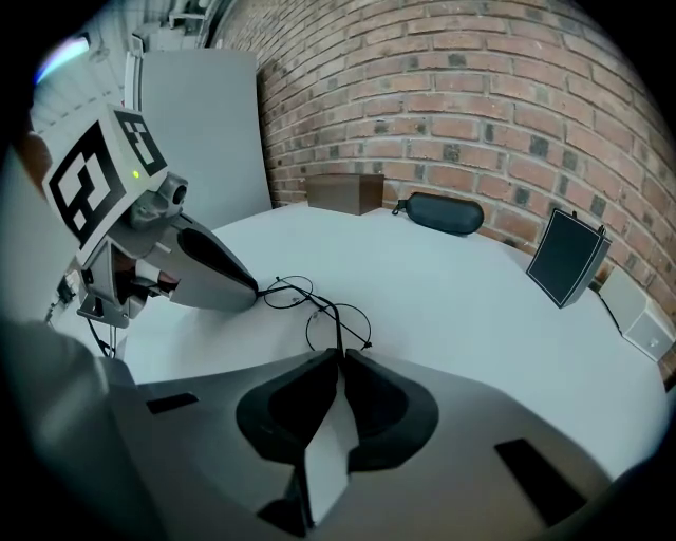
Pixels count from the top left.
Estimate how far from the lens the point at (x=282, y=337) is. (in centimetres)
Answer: 12.9 centimetres
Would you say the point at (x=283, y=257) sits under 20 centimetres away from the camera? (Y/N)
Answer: N
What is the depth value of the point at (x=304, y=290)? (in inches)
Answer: 7.0 inches
